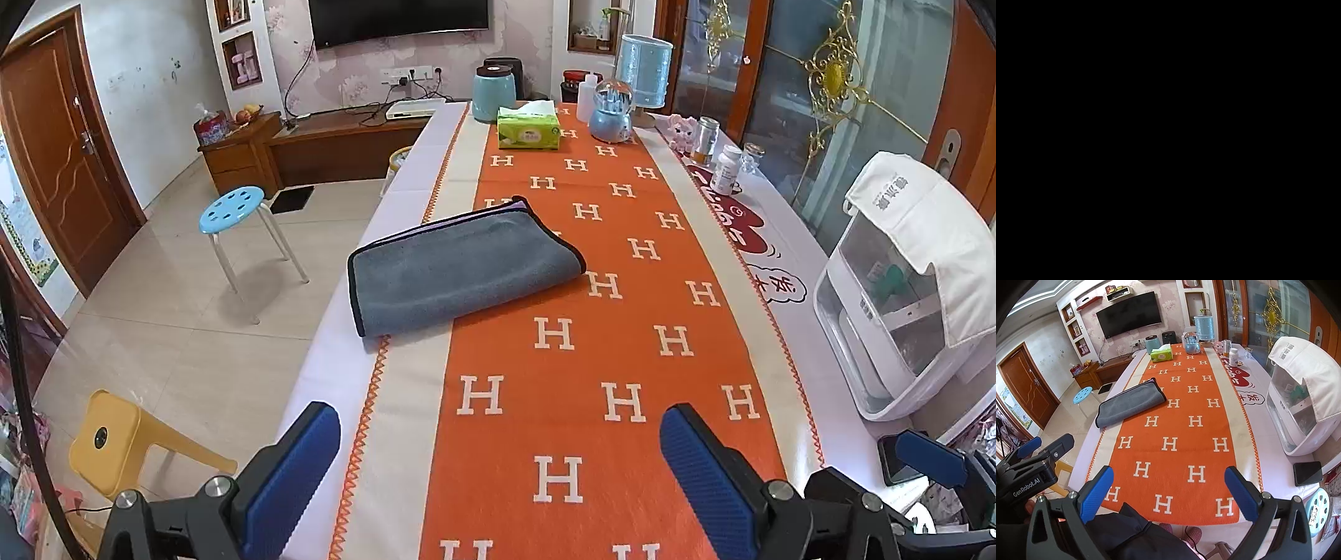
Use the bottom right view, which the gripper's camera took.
The actual distance between the point at (1250, 403) and the point at (1207, 370) is close to 29 centimeters.
The actual distance between the point at (1151, 343) and the point at (1168, 402) is close to 61 centimeters.
The actual distance between the point at (1225, 435) and the point at (1090, 506) is close to 38 centimeters.
From the viewpoint of this photo, the point at (1250, 403) is 43 centimeters away.
The depth of the point at (1151, 343) minus the depth of the point at (1090, 506) comes out to 74 centimeters.
Looking at the point at (1207, 370) and the point at (1065, 416), the camera sits closer to the point at (1207, 370).
